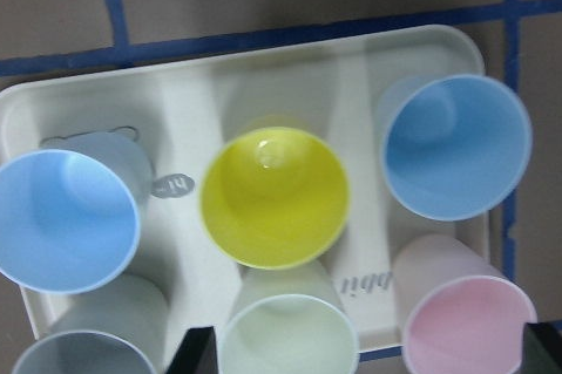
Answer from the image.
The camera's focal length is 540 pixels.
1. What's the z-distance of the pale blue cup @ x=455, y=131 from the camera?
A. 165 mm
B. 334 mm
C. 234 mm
B. 334 mm
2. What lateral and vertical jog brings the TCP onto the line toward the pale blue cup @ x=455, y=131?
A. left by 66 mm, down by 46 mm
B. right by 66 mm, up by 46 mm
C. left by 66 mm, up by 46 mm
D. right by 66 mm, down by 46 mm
B. right by 66 mm, up by 46 mm
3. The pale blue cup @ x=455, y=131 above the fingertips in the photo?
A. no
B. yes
B. yes
